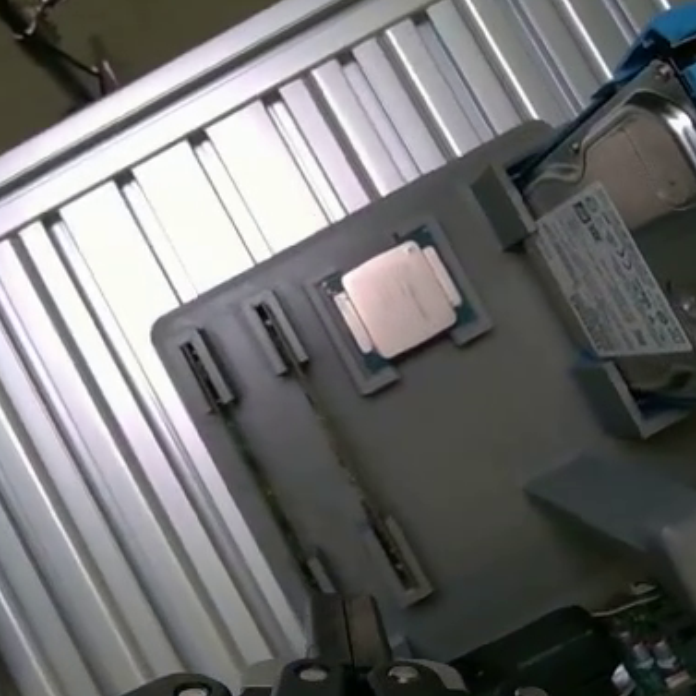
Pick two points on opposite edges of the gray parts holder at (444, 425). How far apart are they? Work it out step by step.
Actual size ≈ 16.5 cm
Opposite edges: (253, 532), (573, 351)
Size in pixels = √((573 - 253)² + (532 - 351)²) = 368 px
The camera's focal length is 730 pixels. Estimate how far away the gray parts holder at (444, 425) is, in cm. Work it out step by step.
Depth = focal length × actual size / size in pixels = 730 × 16.5 / 368 = 32.7 cm
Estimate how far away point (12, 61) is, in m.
1.28
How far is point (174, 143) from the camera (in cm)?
34.7
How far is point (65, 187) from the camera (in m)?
0.35
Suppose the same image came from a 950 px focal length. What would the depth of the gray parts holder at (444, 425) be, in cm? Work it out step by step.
Depth = focal length × actual size / size in pixels = 950 × 16.5 / 368 = 42.6 cm
